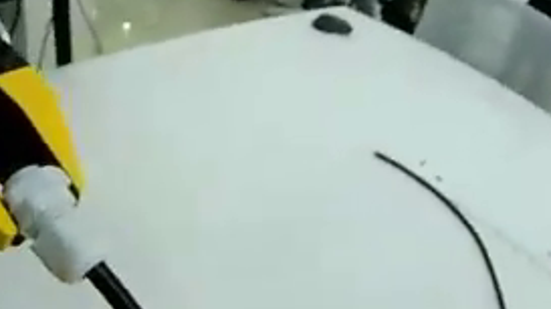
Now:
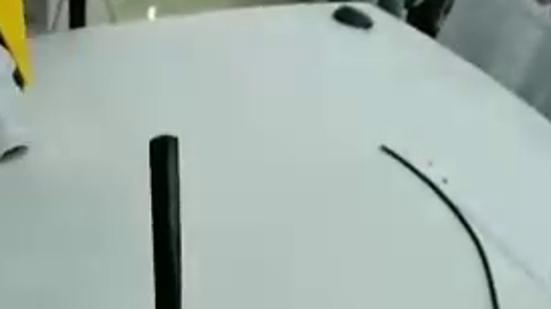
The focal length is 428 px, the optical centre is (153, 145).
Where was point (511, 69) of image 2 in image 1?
[490, 53]
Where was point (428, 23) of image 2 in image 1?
[404, 16]
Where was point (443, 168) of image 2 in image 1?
[435, 167]
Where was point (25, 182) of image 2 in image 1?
hidden
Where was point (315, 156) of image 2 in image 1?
[313, 171]
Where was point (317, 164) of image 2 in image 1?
[316, 178]
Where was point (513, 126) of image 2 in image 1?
[497, 113]
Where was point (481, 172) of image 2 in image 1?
[471, 165]
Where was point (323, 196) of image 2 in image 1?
[325, 210]
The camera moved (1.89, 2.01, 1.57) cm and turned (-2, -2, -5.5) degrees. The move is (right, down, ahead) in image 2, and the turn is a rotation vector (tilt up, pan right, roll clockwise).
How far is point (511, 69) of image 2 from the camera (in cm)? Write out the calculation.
Match in image 1: (490, 53)
Lens distortion: too large to triangulate
Depth by eye ≈ 77.8 cm
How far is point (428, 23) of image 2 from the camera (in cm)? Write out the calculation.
Match in image 1: (404, 16)
Lens distortion: too large to triangulate
Depth by eye ≈ 213.0 cm
